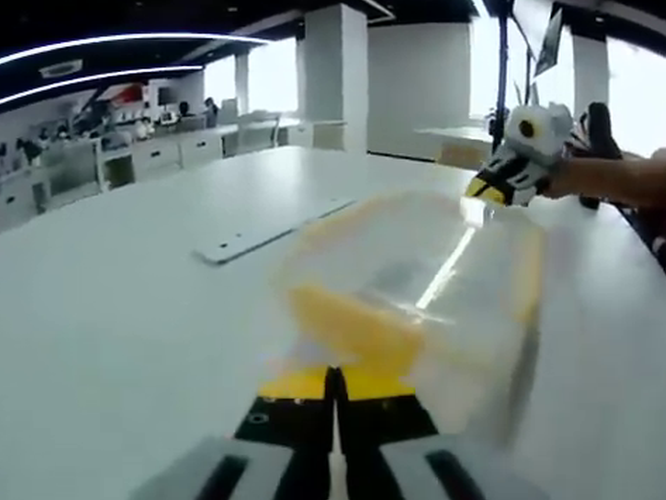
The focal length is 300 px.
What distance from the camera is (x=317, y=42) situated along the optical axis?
12.654 ft

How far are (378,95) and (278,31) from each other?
239.0 cm

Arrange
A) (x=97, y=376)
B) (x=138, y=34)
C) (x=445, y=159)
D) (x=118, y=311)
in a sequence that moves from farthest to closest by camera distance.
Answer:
(x=138, y=34), (x=445, y=159), (x=118, y=311), (x=97, y=376)

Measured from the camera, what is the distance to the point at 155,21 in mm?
2945

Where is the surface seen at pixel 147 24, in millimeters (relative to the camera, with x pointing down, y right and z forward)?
(-3466, -2947, 2926)

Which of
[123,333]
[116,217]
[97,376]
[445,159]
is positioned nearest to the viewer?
[97,376]

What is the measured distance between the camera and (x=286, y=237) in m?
0.373

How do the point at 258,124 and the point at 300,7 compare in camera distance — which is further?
the point at 300,7

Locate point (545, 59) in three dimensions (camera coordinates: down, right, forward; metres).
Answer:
(-0.998, 1.168, 1.040)

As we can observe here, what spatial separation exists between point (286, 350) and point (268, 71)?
6291 mm

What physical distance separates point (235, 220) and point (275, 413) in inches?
15.06

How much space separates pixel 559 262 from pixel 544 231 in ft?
0.361

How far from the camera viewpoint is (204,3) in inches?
111.85

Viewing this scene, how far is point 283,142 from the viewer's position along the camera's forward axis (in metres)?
2.929

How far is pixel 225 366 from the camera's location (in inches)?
7.23

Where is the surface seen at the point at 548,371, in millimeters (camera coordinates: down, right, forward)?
(93, 158, 162)

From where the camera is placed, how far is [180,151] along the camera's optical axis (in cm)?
200.1

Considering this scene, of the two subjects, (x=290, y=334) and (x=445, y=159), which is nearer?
(x=290, y=334)

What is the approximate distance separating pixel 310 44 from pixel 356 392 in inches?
201.49

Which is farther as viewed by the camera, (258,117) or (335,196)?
(258,117)

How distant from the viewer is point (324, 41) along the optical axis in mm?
3790

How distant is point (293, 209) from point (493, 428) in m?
0.410

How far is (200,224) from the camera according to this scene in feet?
1.340
